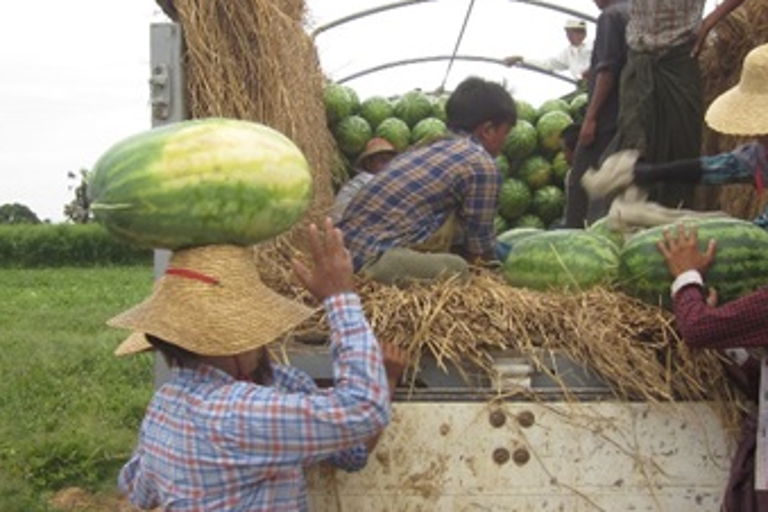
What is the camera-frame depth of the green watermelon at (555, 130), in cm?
818.8
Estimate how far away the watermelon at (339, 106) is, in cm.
771.9
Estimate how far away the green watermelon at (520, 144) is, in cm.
823.4
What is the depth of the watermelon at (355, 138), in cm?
770.3
